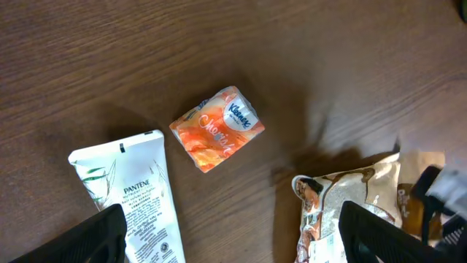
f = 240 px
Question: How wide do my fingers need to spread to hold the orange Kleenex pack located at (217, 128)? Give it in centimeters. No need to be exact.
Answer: 7

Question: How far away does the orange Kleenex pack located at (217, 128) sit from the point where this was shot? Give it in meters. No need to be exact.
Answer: 0.22

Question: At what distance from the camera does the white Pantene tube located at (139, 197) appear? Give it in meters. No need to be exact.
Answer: 0.19

